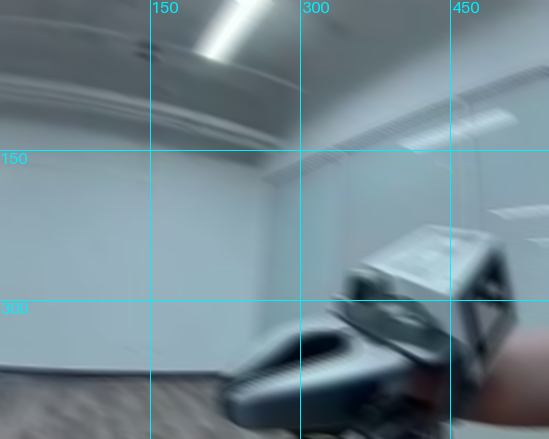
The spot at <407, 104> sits 8.2 ft from the camera.
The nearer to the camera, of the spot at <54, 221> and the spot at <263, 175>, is the spot at <54, 221>.
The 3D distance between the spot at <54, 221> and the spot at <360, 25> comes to 11.3 ft.
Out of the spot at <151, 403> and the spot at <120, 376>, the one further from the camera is the spot at <120, 376>.
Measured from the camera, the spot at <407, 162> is 7.9 ft away.
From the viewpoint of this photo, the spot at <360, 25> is 9.6 ft away.
